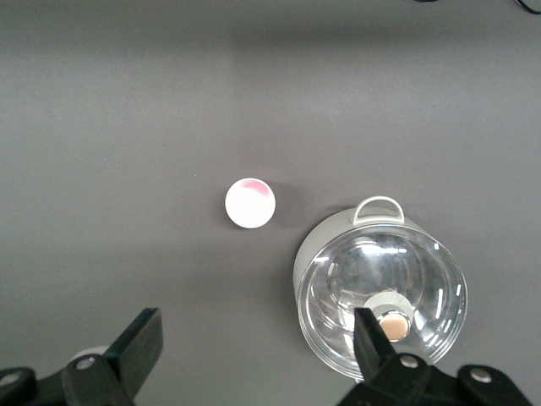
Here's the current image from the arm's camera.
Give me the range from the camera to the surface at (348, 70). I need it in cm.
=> 54.0 centimeters
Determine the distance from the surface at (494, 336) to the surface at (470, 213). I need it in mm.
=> 245 millimeters
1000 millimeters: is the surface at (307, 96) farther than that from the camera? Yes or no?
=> no
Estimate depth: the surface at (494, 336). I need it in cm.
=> 60.9 centimeters
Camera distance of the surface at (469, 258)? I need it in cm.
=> 58.6 centimeters
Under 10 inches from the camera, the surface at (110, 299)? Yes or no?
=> no
